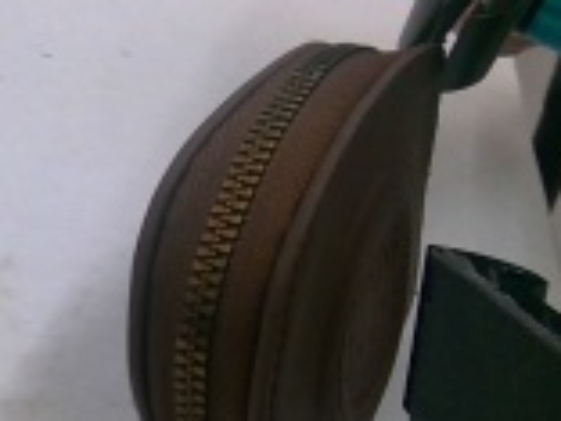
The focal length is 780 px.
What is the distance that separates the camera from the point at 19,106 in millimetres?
259

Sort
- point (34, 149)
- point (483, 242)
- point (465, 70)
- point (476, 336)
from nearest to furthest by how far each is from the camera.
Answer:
point (476, 336) < point (465, 70) < point (34, 149) < point (483, 242)

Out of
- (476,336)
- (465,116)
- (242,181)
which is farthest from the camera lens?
(465,116)

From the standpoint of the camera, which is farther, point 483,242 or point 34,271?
point 483,242

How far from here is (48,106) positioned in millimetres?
264

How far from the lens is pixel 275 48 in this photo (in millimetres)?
355

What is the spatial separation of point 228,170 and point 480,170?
8.61 inches

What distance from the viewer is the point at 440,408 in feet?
0.351

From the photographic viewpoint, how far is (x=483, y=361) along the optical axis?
9.8cm

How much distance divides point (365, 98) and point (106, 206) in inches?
4.54

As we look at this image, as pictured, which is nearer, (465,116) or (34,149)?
(34,149)

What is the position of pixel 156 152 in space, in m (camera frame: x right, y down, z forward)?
(-0.042, -0.020, 0.265)

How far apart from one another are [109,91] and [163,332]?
0.180 metres

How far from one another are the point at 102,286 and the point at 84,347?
0.076 feet

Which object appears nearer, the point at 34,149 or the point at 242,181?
the point at 242,181

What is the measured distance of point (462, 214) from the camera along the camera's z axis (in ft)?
0.985

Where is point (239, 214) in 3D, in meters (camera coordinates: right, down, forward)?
(-0.007, 0.001, 0.124)

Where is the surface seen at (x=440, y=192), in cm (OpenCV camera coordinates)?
(5.6, -0.6, 30.7)

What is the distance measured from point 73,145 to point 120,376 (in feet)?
0.313

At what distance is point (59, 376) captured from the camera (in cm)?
17.8

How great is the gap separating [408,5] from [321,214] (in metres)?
0.340

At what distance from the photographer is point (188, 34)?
341mm

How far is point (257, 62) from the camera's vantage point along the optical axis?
33.9 centimetres
